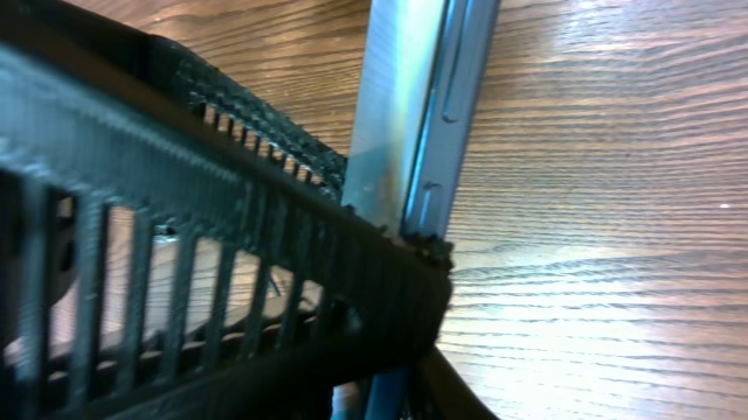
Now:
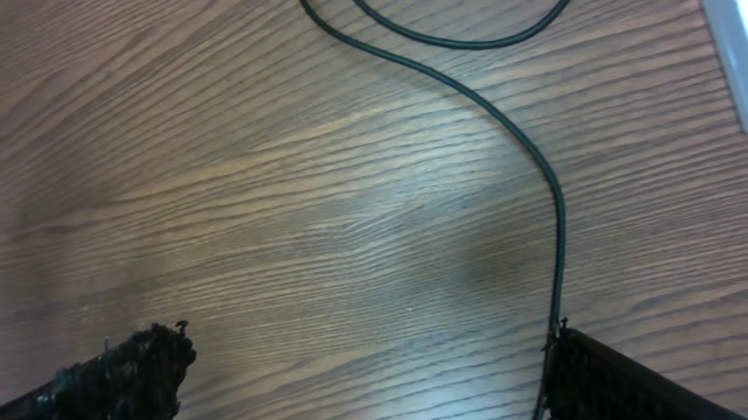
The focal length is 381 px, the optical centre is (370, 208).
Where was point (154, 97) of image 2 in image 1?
out of view
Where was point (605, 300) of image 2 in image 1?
out of view
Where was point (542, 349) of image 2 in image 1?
out of view
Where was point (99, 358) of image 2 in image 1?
on the gripper
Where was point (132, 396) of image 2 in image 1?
on the gripper
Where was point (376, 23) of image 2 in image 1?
out of view
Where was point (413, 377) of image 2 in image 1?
[680, 299]
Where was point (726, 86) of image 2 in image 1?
out of view
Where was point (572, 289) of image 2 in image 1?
out of view
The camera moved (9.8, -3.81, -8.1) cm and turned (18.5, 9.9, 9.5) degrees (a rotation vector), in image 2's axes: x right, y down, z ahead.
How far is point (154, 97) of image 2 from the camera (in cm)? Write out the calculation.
In image 1: out of view, so can't triangulate
Depth by eye ≈ 30.1 cm
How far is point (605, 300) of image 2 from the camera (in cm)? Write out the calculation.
In image 1: out of view, so can't triangulate
Depth by eye ≈ 23.3 cm
